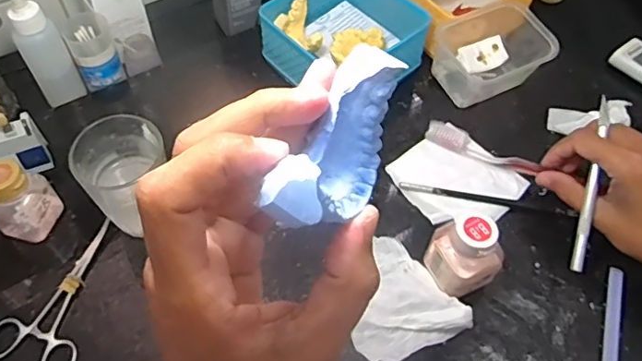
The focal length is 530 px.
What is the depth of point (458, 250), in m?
0.373
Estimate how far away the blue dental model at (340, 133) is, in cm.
18.1
